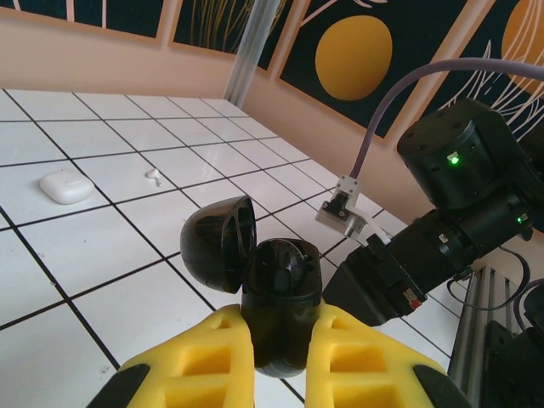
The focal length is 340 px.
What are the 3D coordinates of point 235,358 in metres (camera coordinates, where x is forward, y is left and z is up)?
(0.065, 0.007, -0.029)

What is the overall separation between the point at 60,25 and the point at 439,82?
0.680m

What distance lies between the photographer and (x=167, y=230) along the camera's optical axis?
1.287 feet

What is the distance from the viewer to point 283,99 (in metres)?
0.858

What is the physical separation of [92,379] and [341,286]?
0.667ft

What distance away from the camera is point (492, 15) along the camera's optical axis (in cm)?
59.3

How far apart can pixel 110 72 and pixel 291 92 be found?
41.7 centimetres

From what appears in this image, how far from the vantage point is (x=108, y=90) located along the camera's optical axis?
64.4cm

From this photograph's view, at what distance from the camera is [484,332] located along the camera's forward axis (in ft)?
1.561

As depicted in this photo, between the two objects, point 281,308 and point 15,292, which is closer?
point 281,308

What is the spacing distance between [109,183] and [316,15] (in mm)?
615

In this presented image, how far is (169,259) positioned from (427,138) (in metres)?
0.272

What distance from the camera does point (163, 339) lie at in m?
0.282

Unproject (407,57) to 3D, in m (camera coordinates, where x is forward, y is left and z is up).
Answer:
(0.683, -0.281, 0.304)

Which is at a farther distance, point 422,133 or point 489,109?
point 422,133

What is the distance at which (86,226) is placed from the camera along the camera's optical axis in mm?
348

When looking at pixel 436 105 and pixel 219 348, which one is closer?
pixel 219 348

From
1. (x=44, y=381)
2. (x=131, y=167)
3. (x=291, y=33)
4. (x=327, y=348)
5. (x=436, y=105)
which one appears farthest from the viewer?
(x=291, y=33)

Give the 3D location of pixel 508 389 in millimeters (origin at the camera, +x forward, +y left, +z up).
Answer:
(382, -273, -210)

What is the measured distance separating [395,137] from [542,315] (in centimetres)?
45.5

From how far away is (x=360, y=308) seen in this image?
28.1cm

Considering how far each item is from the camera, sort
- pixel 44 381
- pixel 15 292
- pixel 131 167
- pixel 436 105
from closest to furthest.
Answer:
1. pixel 44 381
2. pixel 15 292
3. pixel 131 167
4. pixel 436 105

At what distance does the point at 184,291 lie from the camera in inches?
13.02
